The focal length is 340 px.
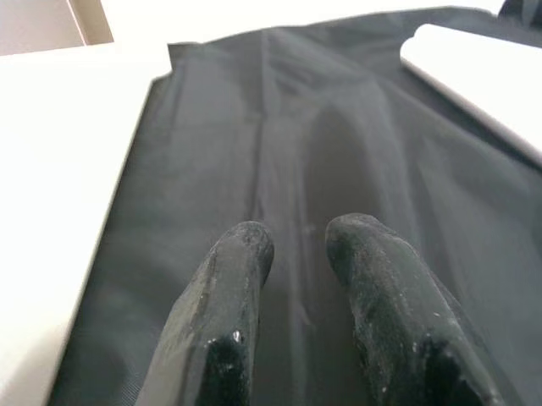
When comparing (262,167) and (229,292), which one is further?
(262,167)

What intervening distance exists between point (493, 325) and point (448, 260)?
0.03 metres

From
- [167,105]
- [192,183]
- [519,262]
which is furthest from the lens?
[167,105]

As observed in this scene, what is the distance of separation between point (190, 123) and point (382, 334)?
20.5 centimetres

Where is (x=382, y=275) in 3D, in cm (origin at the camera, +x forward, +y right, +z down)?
(6.6, 2.2, 1.5)

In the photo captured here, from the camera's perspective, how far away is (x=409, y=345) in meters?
0.06

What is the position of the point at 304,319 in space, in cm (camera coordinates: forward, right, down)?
(11.0, 1.1, 3.9)

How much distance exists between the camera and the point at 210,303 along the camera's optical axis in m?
0.06

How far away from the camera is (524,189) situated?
5.78 inches

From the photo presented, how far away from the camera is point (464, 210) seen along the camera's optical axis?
14.2 cm

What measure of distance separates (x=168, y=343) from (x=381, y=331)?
4.0cm

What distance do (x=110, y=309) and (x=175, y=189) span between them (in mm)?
75

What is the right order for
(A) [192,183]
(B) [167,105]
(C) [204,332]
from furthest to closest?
1. (B) [167,105]
2. (A) [192,183]
3. (C) [204,332]

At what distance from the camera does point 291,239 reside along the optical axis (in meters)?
0.14

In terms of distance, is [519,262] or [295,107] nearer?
[519,262]

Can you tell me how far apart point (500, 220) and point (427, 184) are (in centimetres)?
3.2

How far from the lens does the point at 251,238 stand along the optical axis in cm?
8.2

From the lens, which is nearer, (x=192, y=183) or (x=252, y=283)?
(x=252, y=283)

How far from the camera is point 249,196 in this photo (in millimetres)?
172

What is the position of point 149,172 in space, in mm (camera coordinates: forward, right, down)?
(194, -70, -14)

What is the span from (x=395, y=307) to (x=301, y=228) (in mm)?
90

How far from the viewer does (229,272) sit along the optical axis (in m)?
0.07

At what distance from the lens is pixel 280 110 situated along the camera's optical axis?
0.24 metres
